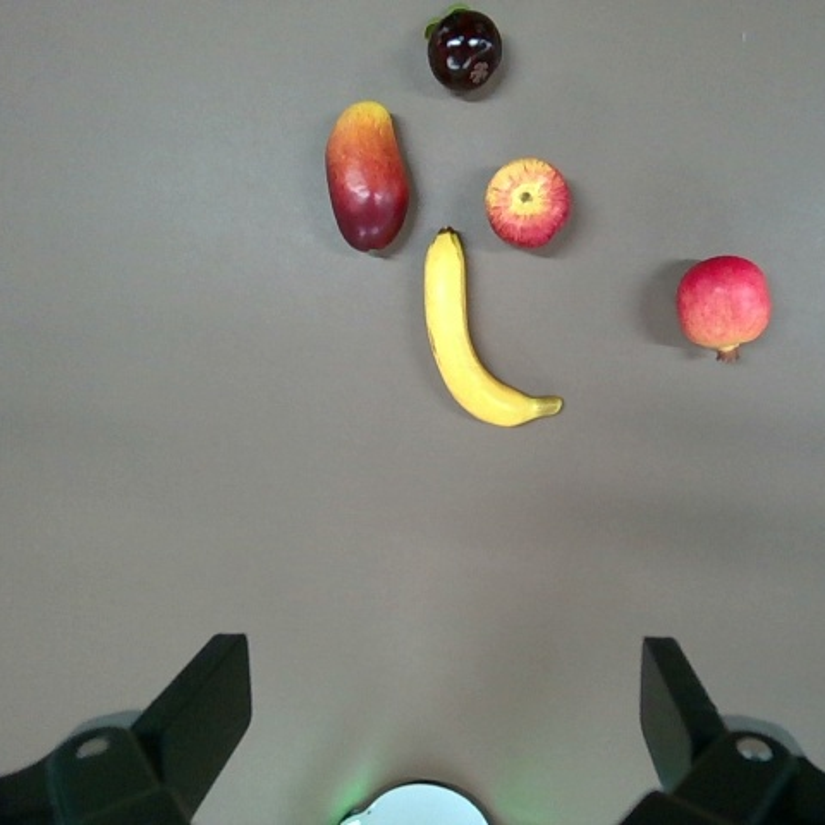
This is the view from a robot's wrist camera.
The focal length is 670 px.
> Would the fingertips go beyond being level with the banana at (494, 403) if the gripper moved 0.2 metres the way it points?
no
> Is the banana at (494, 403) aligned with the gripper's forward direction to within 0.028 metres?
no
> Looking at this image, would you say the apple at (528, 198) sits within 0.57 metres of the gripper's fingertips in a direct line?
yes
